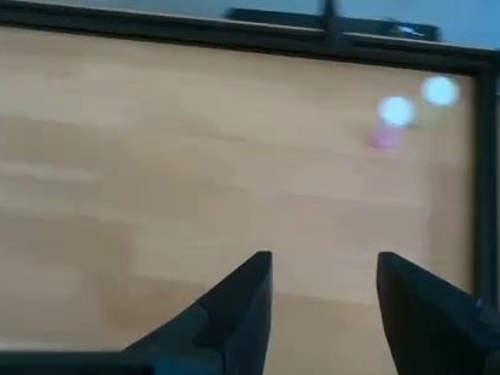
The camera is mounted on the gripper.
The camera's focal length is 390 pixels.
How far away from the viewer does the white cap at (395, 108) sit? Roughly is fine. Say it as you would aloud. Three hundred thirty-six millimetres
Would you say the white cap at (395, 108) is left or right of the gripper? Right
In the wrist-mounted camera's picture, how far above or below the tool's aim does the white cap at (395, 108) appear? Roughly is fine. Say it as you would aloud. Up ten millimetres
